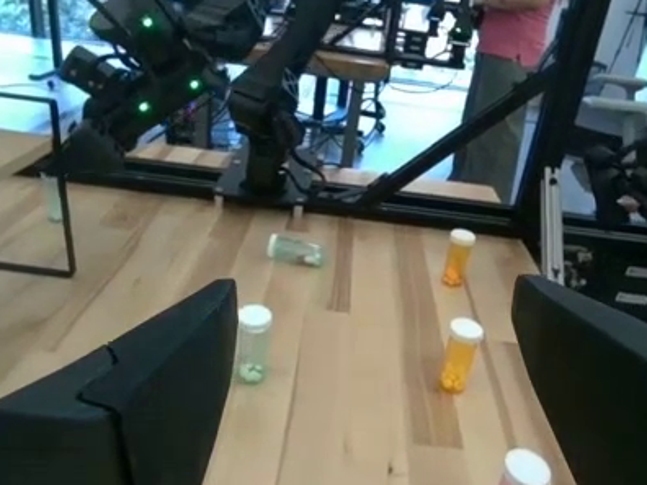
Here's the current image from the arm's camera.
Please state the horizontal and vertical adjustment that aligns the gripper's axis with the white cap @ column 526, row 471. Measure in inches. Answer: You'd move 4.2 in right and 7.6 in down.
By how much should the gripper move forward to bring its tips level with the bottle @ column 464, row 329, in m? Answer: Something like 0.274 m.
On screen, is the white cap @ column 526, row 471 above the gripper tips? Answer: Nope.
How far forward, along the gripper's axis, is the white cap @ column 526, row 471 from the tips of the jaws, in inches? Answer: It's 5.6 in.
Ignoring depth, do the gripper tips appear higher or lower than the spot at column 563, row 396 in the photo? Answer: The gripper tips are higher in the photo.
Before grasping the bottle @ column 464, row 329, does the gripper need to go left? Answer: Nope.
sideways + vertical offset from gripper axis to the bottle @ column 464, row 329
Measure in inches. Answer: It's 4.0 in right and 7.2 in down.
